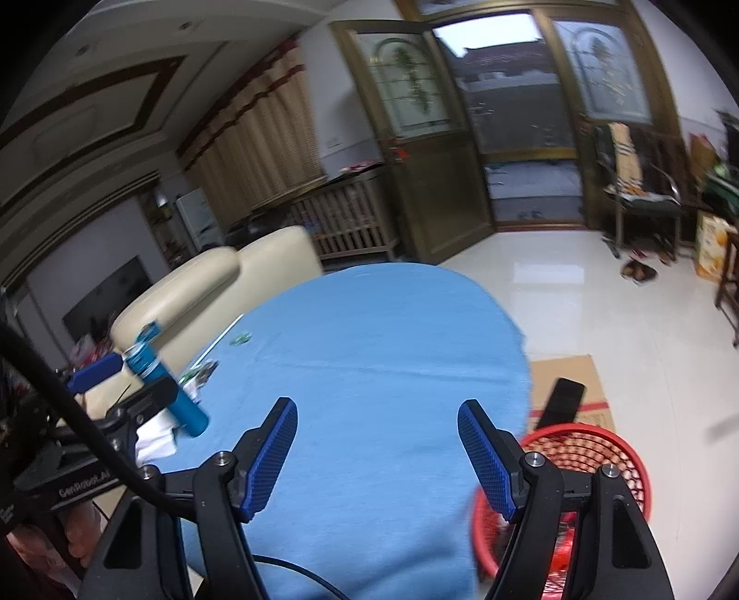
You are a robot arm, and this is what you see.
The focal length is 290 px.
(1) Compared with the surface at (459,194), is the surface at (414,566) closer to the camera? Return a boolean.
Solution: True
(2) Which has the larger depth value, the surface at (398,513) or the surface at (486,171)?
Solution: The surface at (486,171).
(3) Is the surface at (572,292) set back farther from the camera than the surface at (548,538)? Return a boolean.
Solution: True
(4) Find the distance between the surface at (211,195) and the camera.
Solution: 3.59 meters.
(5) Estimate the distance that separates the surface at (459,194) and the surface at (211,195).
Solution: 3.70 meters.
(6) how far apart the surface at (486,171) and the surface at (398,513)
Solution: 2.80 meters.
